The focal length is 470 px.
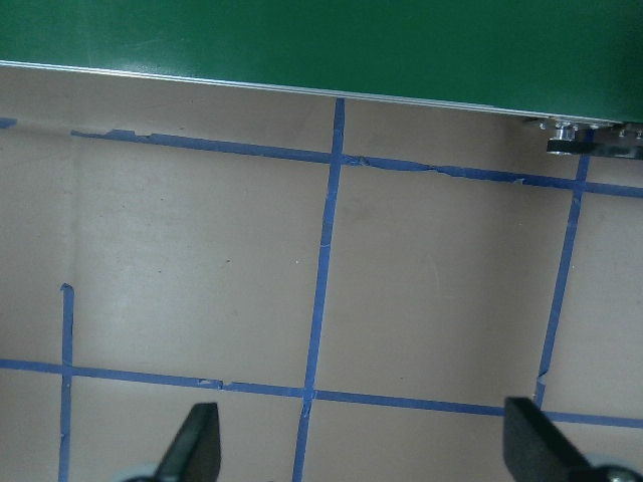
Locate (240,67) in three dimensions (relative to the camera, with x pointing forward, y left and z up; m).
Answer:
(0.363, 0.064, 0.135)

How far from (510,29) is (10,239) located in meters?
0.487

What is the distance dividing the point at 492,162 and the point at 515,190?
0.036 meters

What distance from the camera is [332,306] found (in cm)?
46.8

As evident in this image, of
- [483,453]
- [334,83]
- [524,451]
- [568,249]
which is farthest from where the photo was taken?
[483,453]

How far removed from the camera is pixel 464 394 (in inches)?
19.04

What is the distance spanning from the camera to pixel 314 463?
49.4 cm

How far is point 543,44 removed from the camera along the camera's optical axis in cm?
36.5

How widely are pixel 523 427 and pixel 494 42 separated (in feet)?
1.059

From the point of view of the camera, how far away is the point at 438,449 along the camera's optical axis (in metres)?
0.493

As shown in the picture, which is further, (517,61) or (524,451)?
(517,61)

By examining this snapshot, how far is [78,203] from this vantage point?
44.8 centimetres

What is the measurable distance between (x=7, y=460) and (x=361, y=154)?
1.602 feet

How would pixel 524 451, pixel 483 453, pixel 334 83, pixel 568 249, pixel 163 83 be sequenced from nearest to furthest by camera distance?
pixel 524 451
pixel 334 83
pixel 163 83
pixel 568 249
pixel 483 453

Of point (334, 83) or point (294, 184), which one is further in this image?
point (294, 184)

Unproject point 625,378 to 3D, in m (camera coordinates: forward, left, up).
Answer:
(0.483, -0.314, -0.143)

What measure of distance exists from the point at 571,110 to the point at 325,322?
0.287 meters

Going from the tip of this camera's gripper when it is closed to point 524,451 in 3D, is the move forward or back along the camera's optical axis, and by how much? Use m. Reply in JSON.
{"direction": "back", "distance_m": 0.031}

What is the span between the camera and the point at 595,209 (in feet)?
1.496

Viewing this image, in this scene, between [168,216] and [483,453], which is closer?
[168,216]

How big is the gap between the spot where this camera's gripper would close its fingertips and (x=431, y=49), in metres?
0.300

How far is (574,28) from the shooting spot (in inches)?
14.33

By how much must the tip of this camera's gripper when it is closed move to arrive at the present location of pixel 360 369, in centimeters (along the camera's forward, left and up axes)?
(31.8, -2.6, -7.3)

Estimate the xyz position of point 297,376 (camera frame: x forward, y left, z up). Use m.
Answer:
(0.478, 0.026, -0.138)

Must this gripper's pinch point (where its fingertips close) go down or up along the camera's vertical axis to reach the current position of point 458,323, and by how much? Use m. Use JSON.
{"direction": "down", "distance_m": 0.026}

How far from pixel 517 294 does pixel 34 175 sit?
48.5 centimetres

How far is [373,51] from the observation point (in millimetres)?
364
